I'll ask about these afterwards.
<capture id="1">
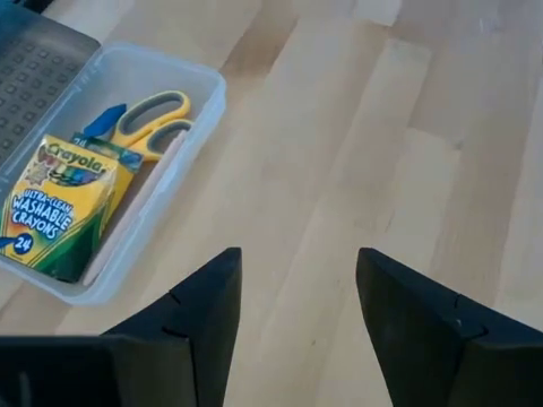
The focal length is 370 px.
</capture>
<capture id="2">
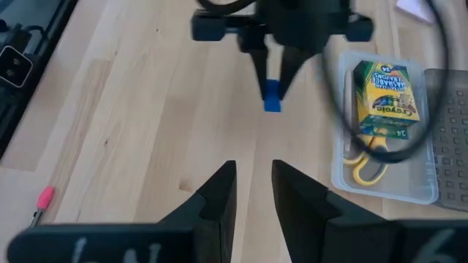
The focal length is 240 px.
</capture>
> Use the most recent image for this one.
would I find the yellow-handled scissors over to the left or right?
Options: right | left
right
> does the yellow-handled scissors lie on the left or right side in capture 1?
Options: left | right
left
